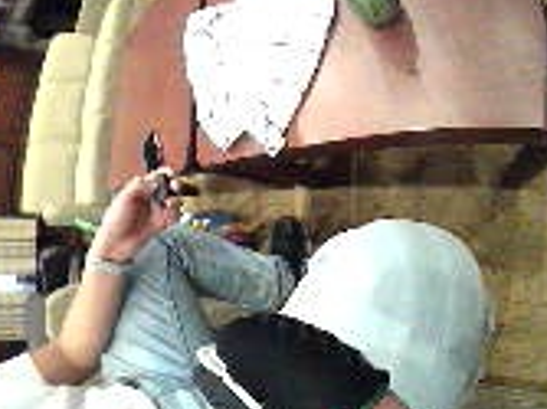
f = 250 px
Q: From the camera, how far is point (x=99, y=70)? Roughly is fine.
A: Approx. 126cm.
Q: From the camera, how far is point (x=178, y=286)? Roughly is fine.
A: Approx. 45cm.
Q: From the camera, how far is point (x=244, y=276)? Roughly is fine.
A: Approx. 59cm.
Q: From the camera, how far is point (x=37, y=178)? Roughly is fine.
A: Approx. 128cm.
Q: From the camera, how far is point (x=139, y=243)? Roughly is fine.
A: Approx. 36cm.
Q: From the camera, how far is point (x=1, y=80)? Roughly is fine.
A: Approx. 183cm.
